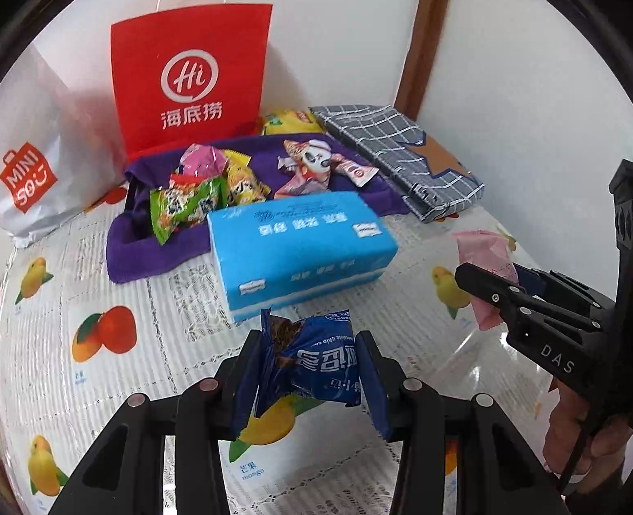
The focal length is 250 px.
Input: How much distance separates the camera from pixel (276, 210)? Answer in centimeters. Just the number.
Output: 21.4
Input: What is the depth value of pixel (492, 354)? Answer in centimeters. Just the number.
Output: 21.7
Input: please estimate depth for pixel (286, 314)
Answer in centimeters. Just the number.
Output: 21.6
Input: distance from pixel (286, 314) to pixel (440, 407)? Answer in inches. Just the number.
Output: 6.6
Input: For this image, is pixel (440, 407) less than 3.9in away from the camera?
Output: Yes.
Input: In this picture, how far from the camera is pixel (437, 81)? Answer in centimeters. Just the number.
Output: 51.1
